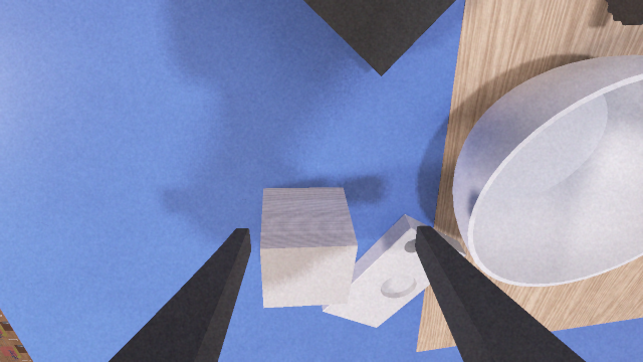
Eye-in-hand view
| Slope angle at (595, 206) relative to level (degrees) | 64 |
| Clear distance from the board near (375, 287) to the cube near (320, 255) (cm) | 2.7 |
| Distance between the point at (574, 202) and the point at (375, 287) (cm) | 15.7 |
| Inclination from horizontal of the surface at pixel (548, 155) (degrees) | 0 |
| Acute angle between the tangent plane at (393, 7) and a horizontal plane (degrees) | 0 |
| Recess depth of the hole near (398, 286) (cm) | 0.5 |
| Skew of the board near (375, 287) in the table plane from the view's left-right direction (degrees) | 56 |
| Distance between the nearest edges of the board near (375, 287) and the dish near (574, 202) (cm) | 2.9 |
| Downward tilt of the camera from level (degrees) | 53 |
